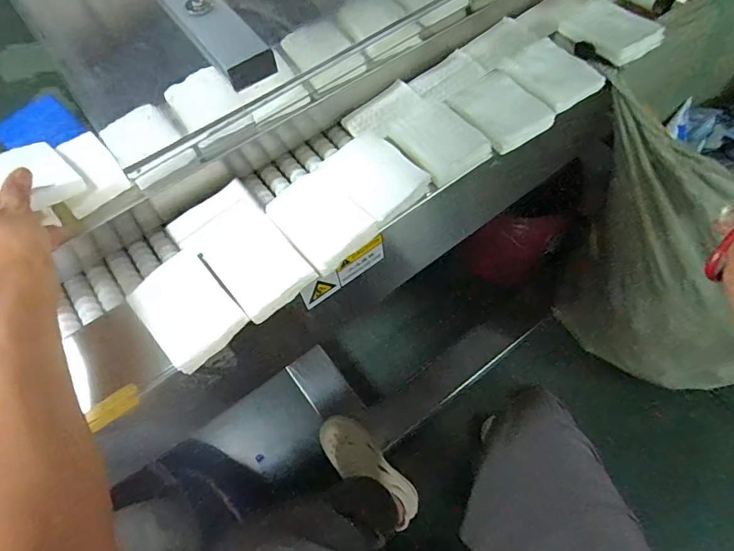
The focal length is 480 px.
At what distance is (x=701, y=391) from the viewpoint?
1.01 m

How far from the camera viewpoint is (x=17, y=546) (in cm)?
26.4

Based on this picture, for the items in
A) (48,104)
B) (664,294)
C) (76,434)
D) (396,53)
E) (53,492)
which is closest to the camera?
(53,492)

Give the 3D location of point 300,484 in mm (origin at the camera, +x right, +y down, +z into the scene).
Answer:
(-169, 525, 1202)

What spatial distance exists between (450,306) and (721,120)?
2.241 feet

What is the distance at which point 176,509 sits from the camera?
84.8cm

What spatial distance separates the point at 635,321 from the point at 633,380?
0.23 meters

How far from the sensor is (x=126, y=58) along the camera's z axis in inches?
29.21

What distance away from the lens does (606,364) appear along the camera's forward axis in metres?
1.12

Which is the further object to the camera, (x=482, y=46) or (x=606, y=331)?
(x=606, y=331)

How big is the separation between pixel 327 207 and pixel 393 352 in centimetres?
90.9

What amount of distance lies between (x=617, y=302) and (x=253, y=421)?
896 millimetres

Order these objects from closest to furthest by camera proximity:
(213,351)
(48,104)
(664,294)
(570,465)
1. (213,351)
2. (570,465)
3. (664,294)
4. (48,104)

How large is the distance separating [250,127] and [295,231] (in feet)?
0.56

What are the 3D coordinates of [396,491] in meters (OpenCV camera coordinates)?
(0.063, 0.454, 1.002)

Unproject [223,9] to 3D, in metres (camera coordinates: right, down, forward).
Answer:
(-0.090, -0.167, 0.300)

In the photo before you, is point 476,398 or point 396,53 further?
point 476,398

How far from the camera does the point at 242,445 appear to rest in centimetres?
123.7

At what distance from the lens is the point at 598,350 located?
1103 mm

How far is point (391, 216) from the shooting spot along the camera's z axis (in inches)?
18.69

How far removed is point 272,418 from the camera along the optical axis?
121.0 centimetres

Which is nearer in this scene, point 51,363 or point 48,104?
point 51,363

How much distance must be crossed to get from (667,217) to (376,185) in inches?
18.21
